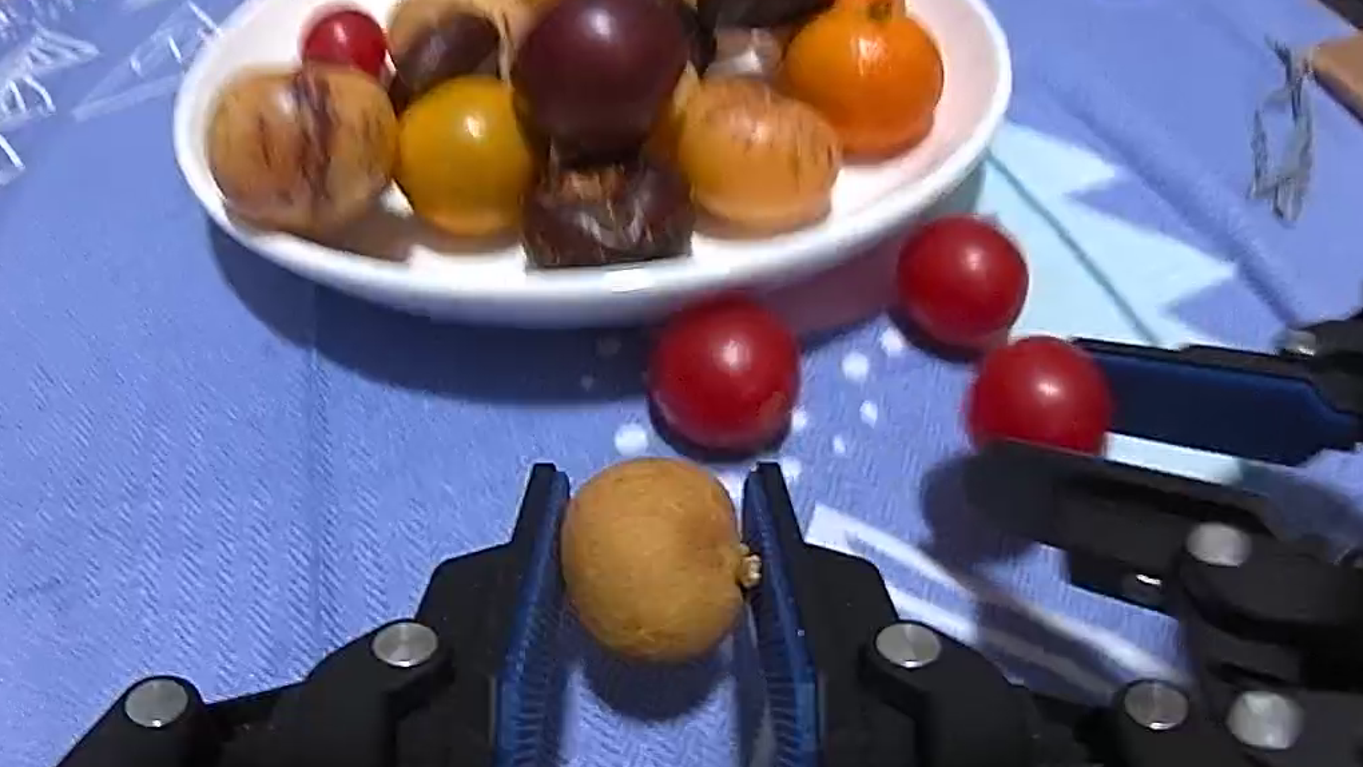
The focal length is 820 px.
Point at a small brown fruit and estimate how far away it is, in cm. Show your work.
Position in the image: (654, 563)
Edges: (570, 599), (737, 523)
Span in pixels = √((737 - 570)² + (599 - 523)²) = 183 px
Real span ≈ 2.4 cm
Depth = focal length · real span / span in pixels = 820 · 2.4 / 183 = 10.8 cm
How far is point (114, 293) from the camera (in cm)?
20.8
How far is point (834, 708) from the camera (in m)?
0.07
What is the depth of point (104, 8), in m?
0.37
